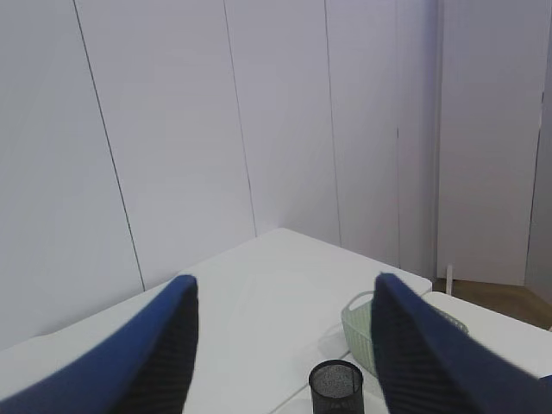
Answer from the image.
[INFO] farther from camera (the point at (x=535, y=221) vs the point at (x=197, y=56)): The point at (x=535, y=221)
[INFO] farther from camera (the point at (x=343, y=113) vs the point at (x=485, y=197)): The point at (x=485, y=197)
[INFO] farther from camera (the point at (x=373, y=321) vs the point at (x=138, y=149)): The point at (x=138, y=149)
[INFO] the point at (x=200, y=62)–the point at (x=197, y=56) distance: 17 millimeters
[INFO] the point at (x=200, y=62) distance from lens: 1171 millimeters
